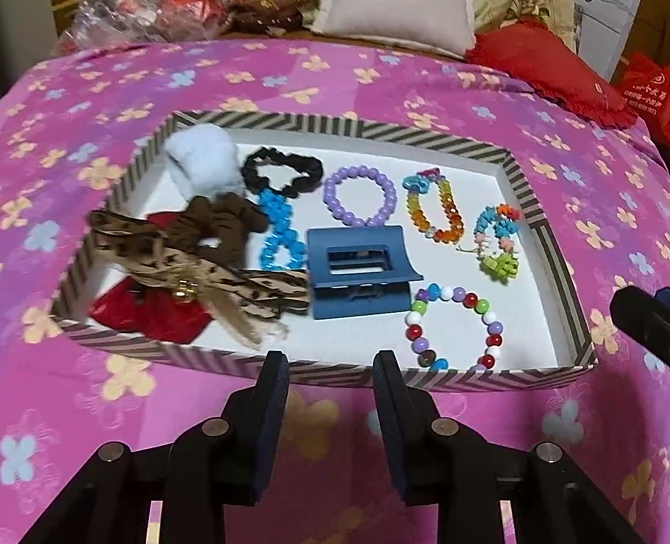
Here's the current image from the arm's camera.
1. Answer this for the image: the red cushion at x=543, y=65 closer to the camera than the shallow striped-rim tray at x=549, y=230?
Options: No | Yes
No
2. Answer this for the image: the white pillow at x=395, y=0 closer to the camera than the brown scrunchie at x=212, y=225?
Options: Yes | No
No
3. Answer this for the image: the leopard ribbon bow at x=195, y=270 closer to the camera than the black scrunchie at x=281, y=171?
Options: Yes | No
Yes
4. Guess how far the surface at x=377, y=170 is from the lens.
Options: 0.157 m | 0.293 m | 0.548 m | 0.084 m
0.293 m
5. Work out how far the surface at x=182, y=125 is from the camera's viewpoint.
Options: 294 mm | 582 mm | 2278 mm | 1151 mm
294 mm
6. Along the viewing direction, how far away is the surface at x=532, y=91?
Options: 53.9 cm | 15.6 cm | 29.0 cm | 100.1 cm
53.9 cm
